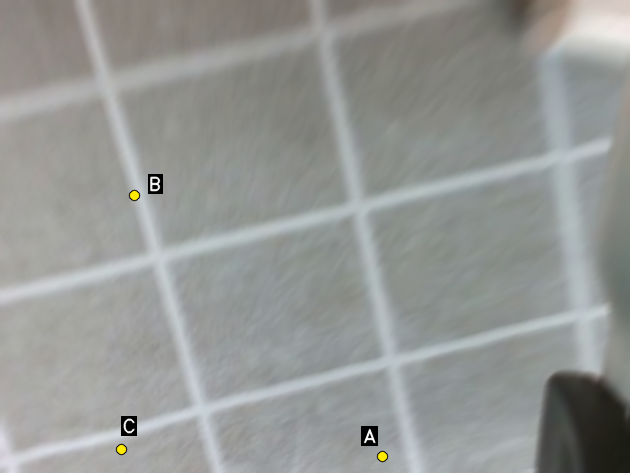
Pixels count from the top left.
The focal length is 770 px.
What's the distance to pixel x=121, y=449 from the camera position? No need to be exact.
222 mm
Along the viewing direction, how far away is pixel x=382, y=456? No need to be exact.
226 mm
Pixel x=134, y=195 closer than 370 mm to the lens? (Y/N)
Y
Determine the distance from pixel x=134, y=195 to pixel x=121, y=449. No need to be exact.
73 mm
